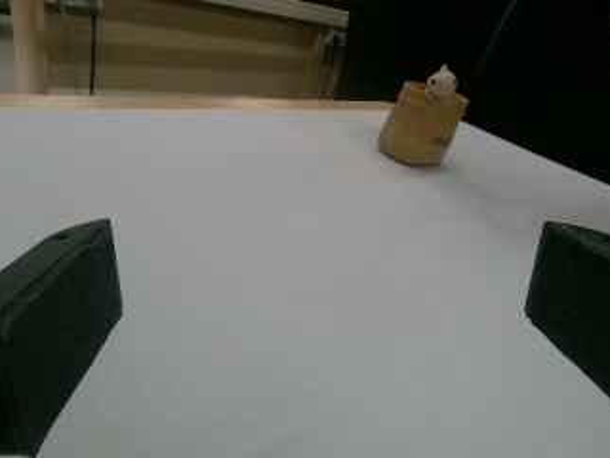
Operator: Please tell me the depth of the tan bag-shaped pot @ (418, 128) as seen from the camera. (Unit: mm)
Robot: 442 mm.
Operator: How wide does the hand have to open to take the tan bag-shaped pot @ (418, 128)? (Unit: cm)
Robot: 7.1 cm.
